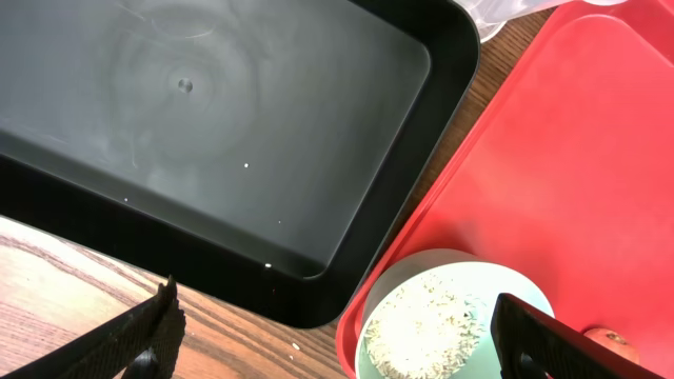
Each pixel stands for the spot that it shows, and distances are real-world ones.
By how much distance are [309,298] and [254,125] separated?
0.112 metres

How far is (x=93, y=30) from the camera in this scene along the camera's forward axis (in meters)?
0.184

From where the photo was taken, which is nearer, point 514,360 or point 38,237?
point 514,360

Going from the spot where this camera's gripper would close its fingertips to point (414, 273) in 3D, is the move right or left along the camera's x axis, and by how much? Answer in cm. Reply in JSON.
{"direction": "right", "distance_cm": 4.5}

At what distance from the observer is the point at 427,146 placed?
0.180m

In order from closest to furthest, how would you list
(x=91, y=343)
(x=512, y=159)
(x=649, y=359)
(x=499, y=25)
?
(x=91, y=343)
(x=499, y=25)
(x=512, y=159)
(x=649, y=359)

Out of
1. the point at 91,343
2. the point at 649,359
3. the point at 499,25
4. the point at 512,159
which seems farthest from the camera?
the point at 649,359

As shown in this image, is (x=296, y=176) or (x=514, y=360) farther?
(x=296, y=176)

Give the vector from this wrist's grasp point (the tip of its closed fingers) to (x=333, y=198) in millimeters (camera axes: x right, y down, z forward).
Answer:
(-2, -29, 122)

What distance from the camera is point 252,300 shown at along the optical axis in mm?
196

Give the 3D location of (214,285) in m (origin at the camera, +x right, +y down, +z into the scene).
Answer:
(-0.069, 0.053, 0.191)

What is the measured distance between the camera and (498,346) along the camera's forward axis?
9.3 cm

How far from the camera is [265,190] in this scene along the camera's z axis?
0.212 meters

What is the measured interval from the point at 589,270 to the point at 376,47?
0.216 meters

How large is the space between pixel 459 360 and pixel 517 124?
0.168m

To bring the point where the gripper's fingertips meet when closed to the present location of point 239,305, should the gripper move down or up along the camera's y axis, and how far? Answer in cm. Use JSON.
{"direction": "down", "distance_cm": 3.0}

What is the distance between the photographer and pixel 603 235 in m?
0.237

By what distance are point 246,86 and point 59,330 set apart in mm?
204

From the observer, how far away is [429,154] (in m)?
0.175

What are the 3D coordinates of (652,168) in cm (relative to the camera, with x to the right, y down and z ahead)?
(21.1, -1.5, 22.7)

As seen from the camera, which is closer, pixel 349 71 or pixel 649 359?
pixel 349 71

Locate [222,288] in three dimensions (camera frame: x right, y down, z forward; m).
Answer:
(-0.065, 0.055, 0.193)

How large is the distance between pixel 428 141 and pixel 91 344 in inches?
6.34

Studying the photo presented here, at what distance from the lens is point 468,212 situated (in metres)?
0.225

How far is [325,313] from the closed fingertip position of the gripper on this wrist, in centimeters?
11.2

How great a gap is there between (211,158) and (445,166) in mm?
141

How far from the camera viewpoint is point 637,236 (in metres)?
0.239
